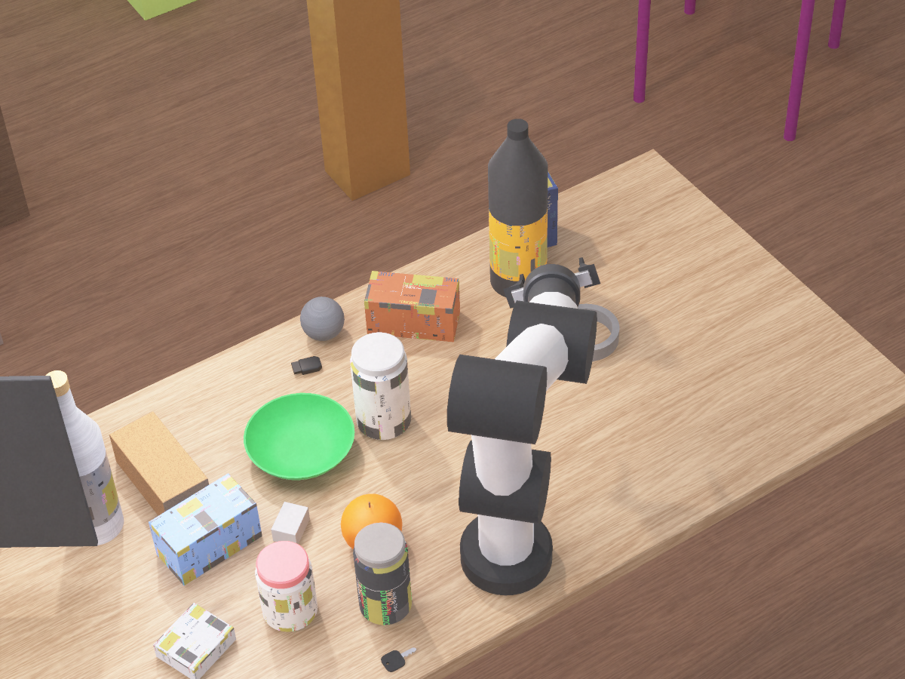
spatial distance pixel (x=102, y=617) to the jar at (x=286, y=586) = 1 foot
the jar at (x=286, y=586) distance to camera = 8 feet
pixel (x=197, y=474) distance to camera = 8 feet
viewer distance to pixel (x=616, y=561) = 8 feet
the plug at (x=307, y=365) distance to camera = 9 feet
